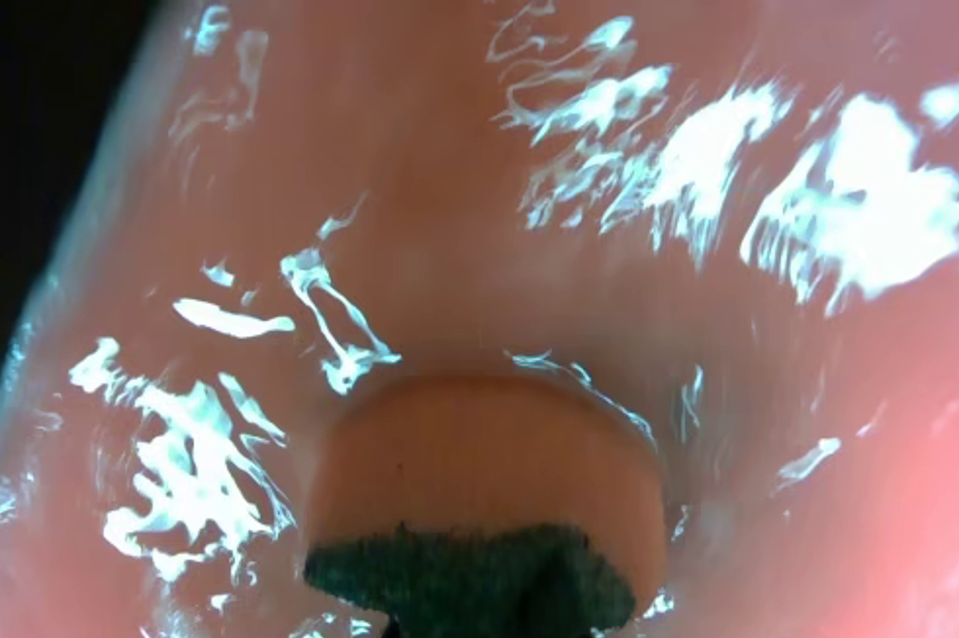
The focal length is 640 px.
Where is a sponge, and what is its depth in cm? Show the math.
Position in the image: (482, 513)
Endpoints: (398, 628), (587, 399)
Size in the image = sqrt((587 - 398)**2 + (628 - 399)**2) = 297 px
Physical size ~ 3.8 cm
Distance from the camera = focal length * physical size / size in the image = 640 * 3.8 / 297 = 8.2 cm
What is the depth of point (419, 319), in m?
0.083
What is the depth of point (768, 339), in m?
0.083
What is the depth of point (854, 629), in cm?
10.1
